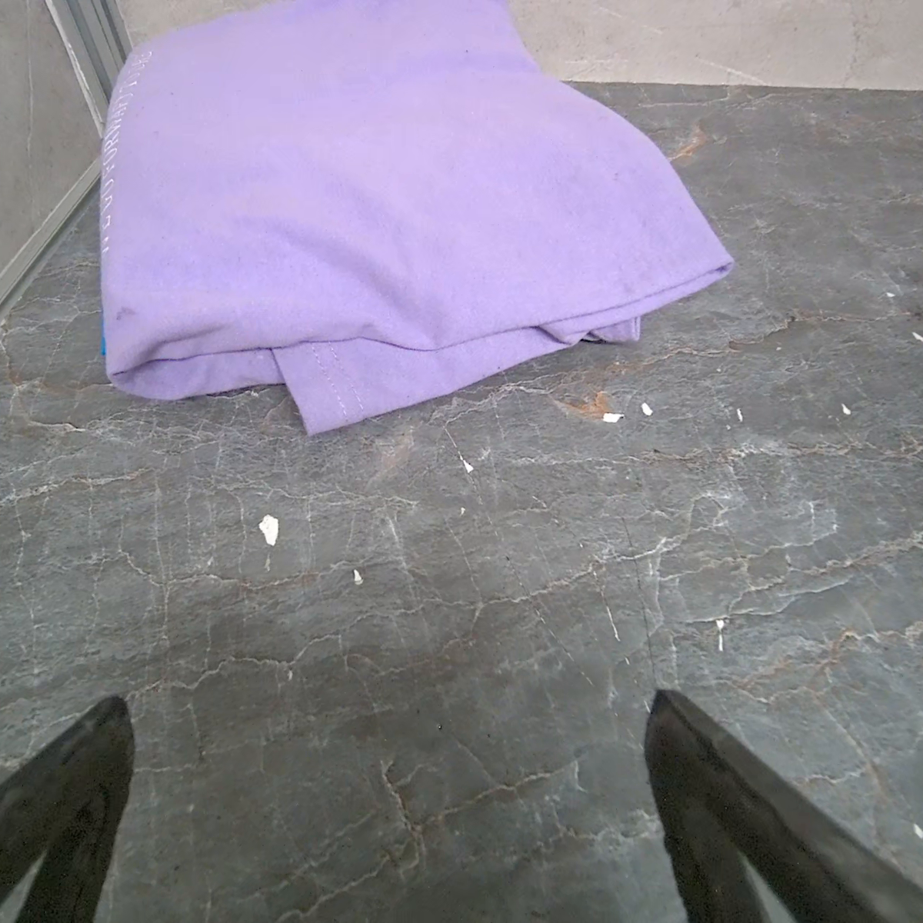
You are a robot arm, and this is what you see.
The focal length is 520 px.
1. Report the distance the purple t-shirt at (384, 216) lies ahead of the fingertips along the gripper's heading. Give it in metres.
0.149m.
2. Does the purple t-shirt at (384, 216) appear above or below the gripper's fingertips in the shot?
Above.
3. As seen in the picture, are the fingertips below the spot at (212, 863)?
No.
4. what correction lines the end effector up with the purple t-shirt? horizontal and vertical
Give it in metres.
Left 0.002m; up 0.071m.
